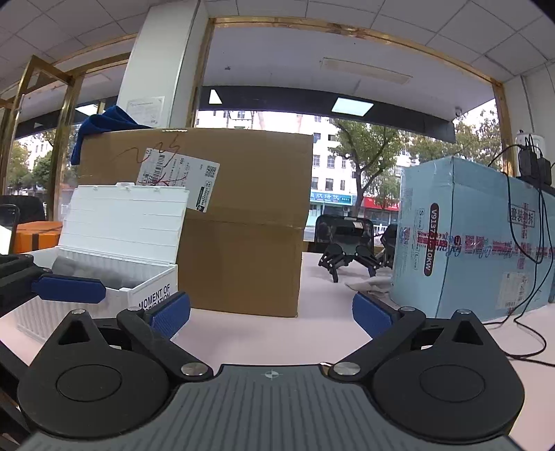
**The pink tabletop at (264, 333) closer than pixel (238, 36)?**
Yes.

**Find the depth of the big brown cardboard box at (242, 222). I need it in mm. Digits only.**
366

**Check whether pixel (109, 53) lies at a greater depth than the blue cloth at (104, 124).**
Yes.

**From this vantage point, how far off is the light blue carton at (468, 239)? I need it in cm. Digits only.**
32.2

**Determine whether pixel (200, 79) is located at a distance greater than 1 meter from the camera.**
Yes.

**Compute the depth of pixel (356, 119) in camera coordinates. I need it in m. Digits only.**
3.733

